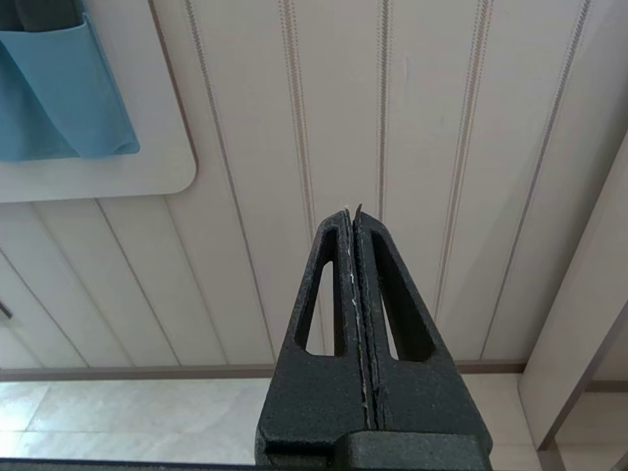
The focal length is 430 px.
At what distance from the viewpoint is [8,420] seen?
106.7cm

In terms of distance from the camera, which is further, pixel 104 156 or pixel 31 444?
pixel 31 444

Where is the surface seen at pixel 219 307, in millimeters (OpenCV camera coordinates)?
(-210, 161, 942)

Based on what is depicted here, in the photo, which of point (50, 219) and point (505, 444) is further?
point (505, 444)

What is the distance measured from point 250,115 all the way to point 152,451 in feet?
2.61

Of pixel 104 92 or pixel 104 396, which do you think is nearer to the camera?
pixel 104 92

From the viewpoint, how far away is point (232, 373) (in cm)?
108.9

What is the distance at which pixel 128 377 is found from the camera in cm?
110.5

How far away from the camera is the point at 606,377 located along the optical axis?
977mm

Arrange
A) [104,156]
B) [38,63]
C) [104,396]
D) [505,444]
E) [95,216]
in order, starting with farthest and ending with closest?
[104,396] > [505,444] > [95,216] > [104,156] > [38,63]

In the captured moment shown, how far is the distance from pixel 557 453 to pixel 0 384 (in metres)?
1.41

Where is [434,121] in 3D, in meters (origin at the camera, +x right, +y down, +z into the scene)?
(0.185, -0.175, 0.657)

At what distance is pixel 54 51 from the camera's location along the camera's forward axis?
21.17 inches

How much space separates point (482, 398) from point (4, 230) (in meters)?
1.09

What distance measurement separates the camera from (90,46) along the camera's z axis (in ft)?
1.82

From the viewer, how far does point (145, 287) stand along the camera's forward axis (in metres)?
0.90

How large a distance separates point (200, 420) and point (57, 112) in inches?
29.56

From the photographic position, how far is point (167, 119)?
64.3 centimetres

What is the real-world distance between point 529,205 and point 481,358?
458 mm

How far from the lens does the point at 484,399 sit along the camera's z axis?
1001mm

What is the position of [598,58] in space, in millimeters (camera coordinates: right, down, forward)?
(398, -247, 593)

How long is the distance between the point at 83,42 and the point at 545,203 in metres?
0.76

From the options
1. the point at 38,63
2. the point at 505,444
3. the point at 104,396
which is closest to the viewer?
the point at 38,63
